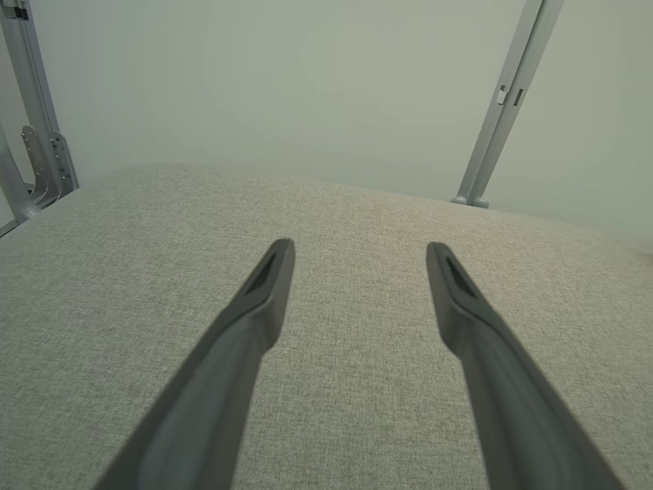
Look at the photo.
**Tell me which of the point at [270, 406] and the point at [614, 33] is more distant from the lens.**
point at [614, 33]

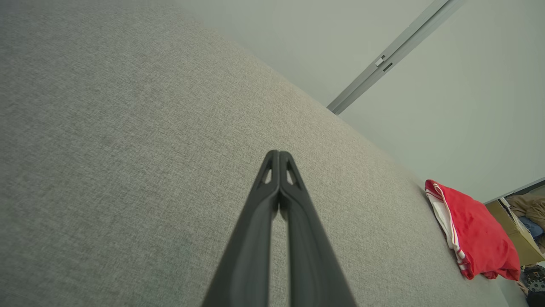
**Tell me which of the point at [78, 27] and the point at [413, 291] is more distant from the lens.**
point at [413, 291]

